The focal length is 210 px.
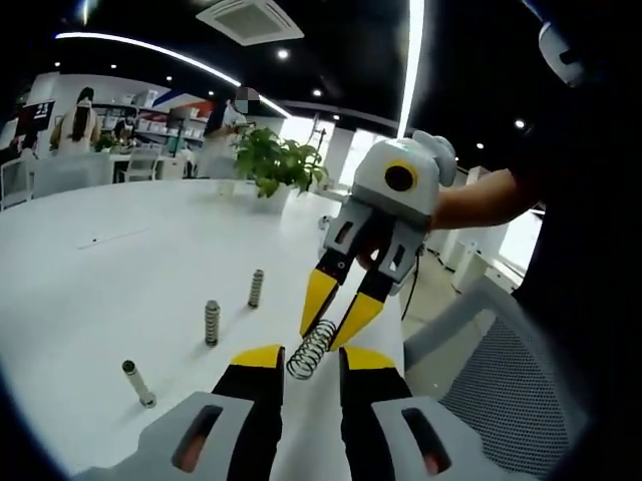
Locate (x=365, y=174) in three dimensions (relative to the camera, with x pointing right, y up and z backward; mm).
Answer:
(40, 62, -167)

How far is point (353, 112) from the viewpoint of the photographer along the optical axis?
13.951ft

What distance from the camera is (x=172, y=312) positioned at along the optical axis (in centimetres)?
21.2

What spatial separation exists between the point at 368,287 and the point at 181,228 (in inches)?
18.51

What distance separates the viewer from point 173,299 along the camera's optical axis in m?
0.232

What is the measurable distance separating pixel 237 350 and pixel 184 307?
0.313 ft

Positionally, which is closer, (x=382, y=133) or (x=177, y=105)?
(x=177, y=105)

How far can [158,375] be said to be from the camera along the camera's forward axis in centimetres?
13.1

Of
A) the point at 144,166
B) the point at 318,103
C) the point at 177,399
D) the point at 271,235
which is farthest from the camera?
the point at 318,103

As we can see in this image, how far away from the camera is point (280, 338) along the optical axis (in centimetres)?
24.2

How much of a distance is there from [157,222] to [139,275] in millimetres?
242

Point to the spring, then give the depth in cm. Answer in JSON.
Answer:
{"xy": [308, 352], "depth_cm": 12.2}

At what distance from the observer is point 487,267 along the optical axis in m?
2.631

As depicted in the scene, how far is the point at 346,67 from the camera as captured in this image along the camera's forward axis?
2.615m

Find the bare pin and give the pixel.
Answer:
(136, 380)

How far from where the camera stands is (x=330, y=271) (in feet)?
0.507

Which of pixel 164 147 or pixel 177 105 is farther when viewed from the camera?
pixel 177 105

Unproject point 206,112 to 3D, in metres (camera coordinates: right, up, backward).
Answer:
(-2.686, 3.294, -3.820)

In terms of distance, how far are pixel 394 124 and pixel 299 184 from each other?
15.180 ft
